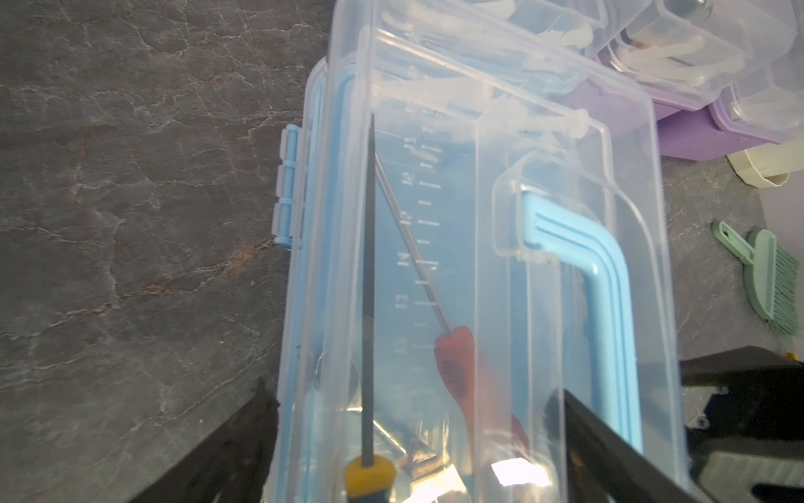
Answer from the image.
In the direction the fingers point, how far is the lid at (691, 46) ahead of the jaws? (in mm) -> 175 mm
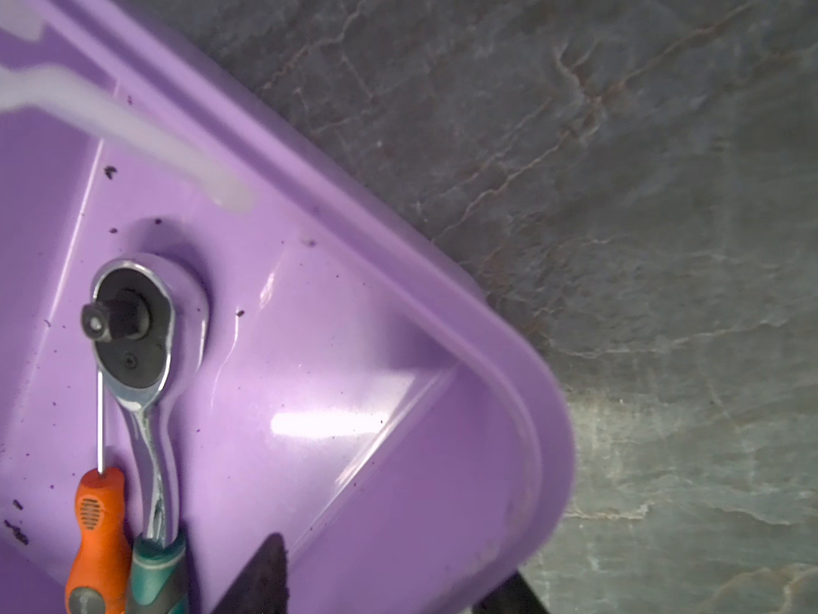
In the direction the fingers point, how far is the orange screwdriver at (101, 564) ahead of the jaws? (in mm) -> 42 mm
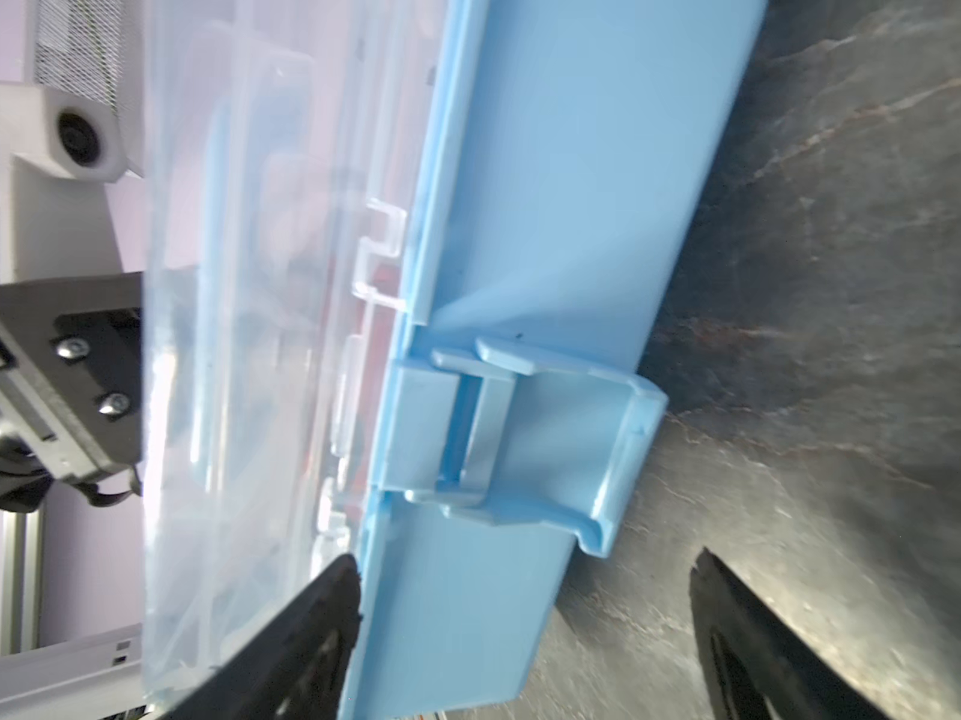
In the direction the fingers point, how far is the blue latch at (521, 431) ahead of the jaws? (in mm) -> 19 mm
